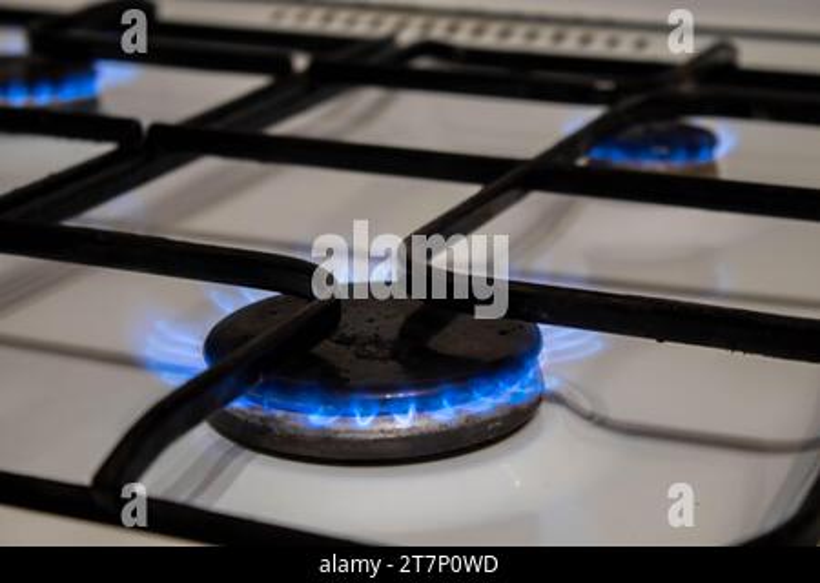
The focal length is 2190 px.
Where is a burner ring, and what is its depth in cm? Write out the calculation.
Pixel: (383, 381)
Opposite edges: (212, 418), (540, 378)
Apparent size = √((540 − 212)² + (418 − 378)²) = 330 px
Physical size ≈ 7.4 cm
Distance = focal length × physical size / apparent size = 2190 × 7.4 / 330 = 49.1 cm
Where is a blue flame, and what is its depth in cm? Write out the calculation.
Pixel: (363, 407)
Opposite edges: (144, 359), (596, 352)
Apparent size = √((596 − 144)² + (359 − 352)²) = 452 px
Physical size ≈ 10.2 cm
Distance = focal length × physical size / apparent size = 2190 × 10.2 / 452 = 49.4 cm
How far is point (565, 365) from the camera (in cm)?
53.4
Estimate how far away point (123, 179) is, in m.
0.622
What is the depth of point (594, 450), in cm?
49.5
